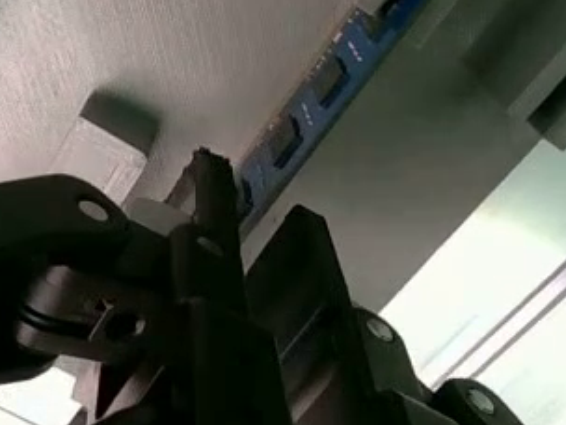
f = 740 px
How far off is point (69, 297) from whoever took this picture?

Roughly 10.4 centimeters.

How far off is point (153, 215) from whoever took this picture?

Roughly 13.0 centimeters.

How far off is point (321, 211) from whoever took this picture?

Roughly 17.9 centimeters.

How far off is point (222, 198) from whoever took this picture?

Roughly 13.6 centimeters.

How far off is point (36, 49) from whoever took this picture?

Roughly 15.6 centimeters.

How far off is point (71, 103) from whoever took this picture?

Roughly 16.2 centimeters.

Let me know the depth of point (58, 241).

Roughly 10.0 centimeters.

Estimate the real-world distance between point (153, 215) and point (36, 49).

Roughly 5.3 centimeters.

